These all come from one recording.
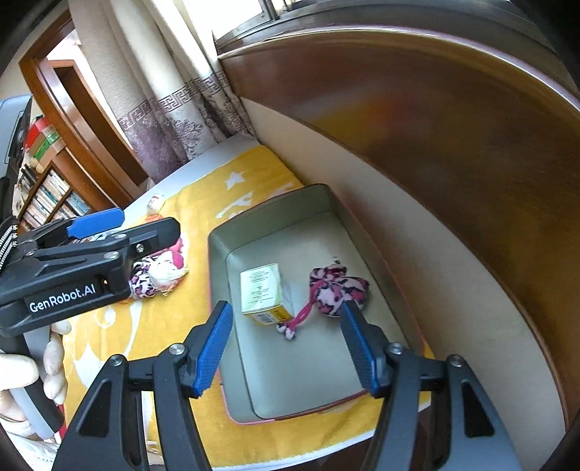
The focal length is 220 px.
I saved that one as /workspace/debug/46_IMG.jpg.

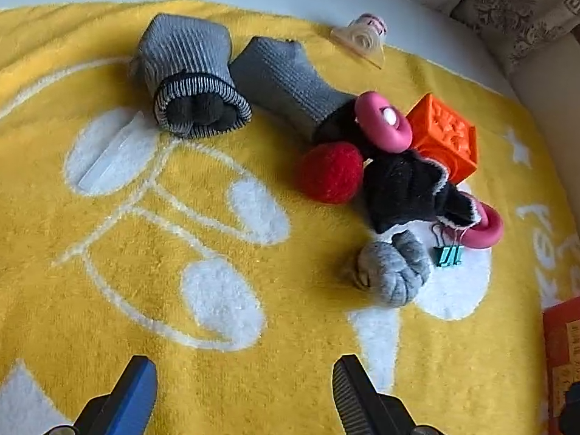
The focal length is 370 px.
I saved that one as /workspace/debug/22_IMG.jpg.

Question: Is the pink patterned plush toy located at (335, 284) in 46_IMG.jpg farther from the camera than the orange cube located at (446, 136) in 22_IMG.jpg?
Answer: No.

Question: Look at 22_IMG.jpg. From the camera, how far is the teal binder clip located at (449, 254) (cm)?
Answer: 25.2 centimeters.

